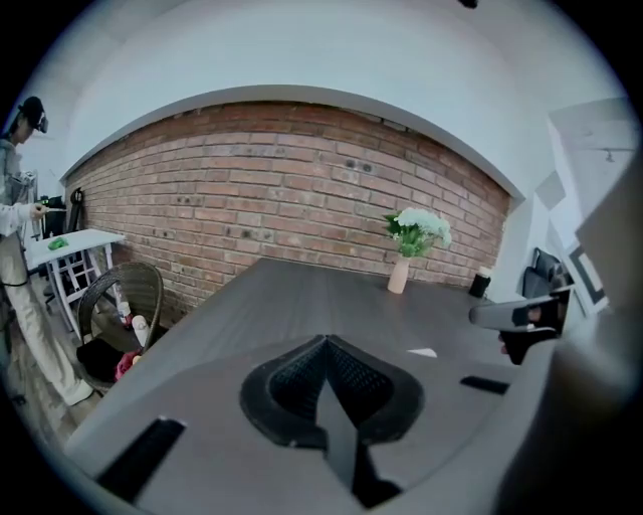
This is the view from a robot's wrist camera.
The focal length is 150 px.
**I want to know how far the case at (423, 352) is from the camera.**
About 0.23 m from the camera.

**What's the camera's distance to pixel (380, 301)?**
Pixel (380, 301) sits about 0.42 m away.

**Next: pixel (410, 258) or pixel (298, 162), which is closer to the camera?**
It's pixel (410, 258).

**Q: distance between the case at (423, 352) and pixel (298, 162)?**
approx 0.71 m

